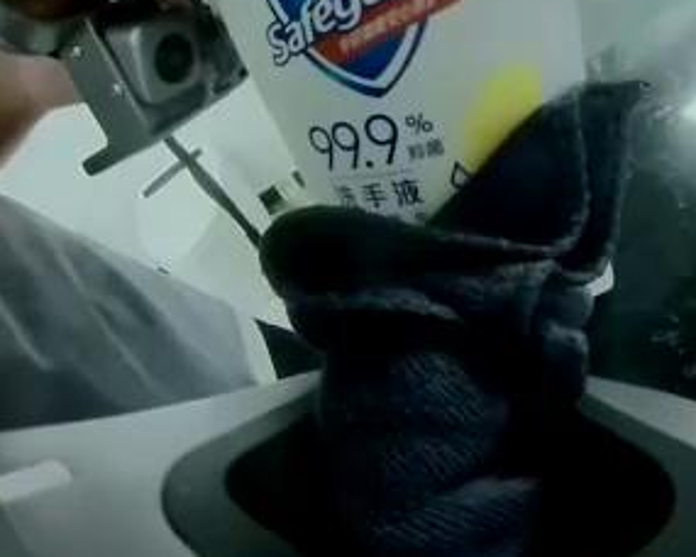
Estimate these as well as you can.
<question>How far away does point (213, 123) sit from the point where this was shot? Tell me briefly.</question>
<answer>Depth: 1.64 metres.</answer>
<question>Point (587, 20) from point (648, 15), distance? Tell me briefly.</question>
<answer>They're about 0.29 metres apart.</answer>
<question>Estimate the distance between the camera and point (238, 111). Tell me briefly.</question>
<answer>Point (238, 111) sits about 1.63 metres away.</answer>
